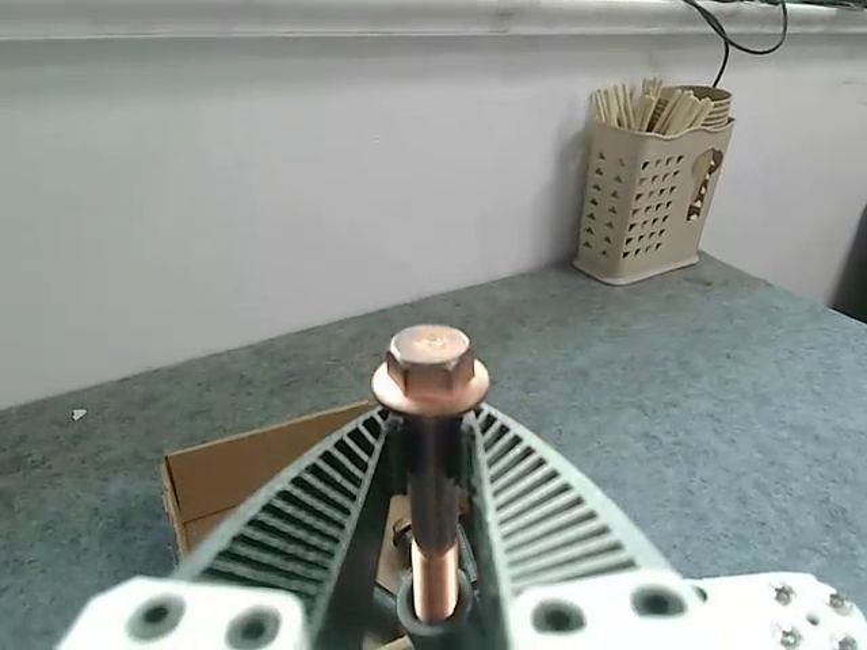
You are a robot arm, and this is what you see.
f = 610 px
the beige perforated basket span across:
12.9 cm
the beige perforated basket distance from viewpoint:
54.8 cm
